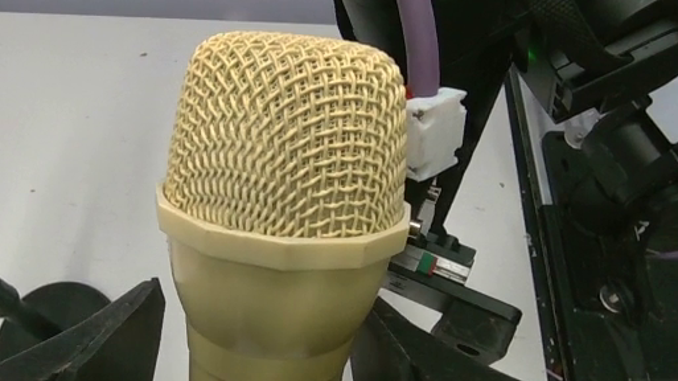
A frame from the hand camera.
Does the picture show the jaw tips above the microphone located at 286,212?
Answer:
no
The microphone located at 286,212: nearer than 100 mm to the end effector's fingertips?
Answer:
yes
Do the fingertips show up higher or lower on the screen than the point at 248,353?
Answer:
higher
